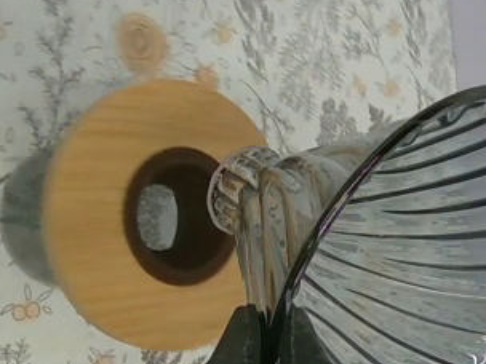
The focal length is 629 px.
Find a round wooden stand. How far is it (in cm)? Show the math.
Pixel: (117, 211)
Edge pixels: (130, 343), (165, 79)
Span in the image = sqrt((165 - 130)^2 + (343 - 79)^2) = 266 px
Physical span ≈ 11.3 cm
Distance = focal length * physical span / span in the image = 629 * 11.3 / 266 = 26.7 cm
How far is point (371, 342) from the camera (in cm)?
18.5
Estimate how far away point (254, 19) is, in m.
0.481
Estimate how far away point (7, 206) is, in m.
0.365
